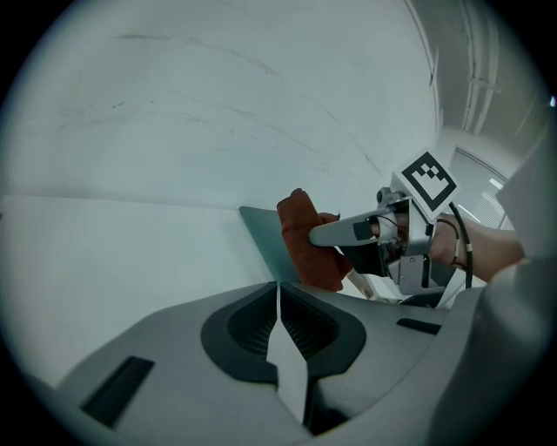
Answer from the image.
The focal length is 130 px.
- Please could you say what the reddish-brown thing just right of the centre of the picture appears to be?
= A bunched, rust-red cloth
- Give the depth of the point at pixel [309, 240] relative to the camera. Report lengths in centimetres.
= 17.5
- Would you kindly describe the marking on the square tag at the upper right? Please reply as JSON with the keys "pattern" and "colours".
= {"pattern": "blocky, pixel-like square marker", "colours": ["black", "white"]}
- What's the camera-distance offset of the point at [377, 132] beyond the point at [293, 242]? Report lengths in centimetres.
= 21.8
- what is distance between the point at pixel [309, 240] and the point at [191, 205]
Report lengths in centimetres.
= 25.6
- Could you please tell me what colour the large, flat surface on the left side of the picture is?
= White or pale grey
